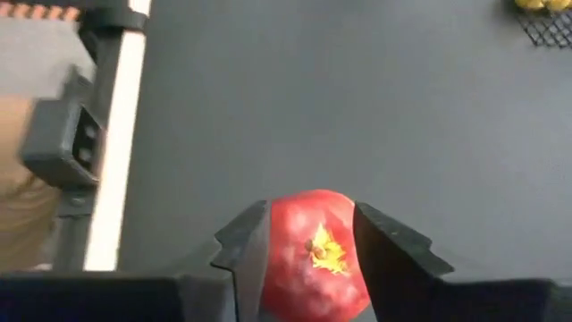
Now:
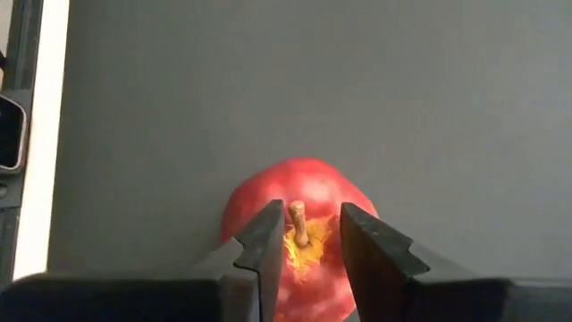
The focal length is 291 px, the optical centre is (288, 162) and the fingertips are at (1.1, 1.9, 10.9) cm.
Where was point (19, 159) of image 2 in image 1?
[98, 173]
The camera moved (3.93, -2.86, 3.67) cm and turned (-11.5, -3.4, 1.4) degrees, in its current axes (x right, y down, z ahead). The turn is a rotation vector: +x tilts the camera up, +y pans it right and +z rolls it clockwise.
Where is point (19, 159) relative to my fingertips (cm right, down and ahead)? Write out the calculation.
In image 1: (98, 173)
Lens distortion: small
Corrected for the turn = (98, 173) rotated by (11.5, 3.4, -1.4) degrees = (119, 119)
Parallax in x = 119 - 19 = 100 px
Pixels from centre = 119 - 288 = -169 px
Depth = (focal length · move right - pixels from centre · move ahead) / parallax = (291 · 3.93 - (-169) · 3.67) / 100 = (1143.63 - (-620.23)) / 100 = 1763.86 / 100 = 17.6 cm
Right of the camera ≈ -16.5 cm
Down from the camera ≈ -0.2 cm
Offset = (right, down, depth) - fingertips = (-16.5, -0.2, 17.6) - (1.1, 1.9, 10.9) = (-17.6, -2.1, 6.7) cm
Between the fingers? no
